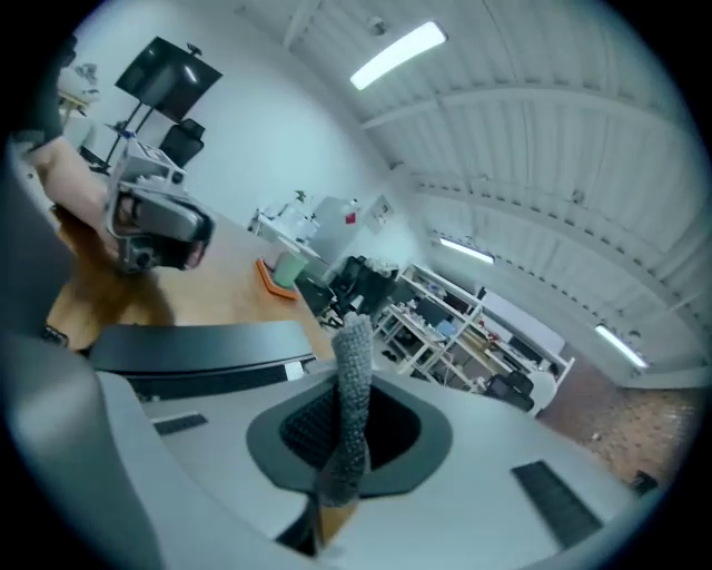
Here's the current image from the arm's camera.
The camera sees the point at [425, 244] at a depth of 14 feet.
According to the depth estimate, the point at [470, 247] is 9 feet from the camera.
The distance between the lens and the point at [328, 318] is 8 feet.
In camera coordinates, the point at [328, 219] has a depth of 8 feet.
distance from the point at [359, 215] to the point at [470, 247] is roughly 7 feet
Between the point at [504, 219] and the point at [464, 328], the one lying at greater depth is the point at [464, 328].
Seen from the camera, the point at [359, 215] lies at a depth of 8 feet.
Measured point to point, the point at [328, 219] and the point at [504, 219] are 9 feet apart.
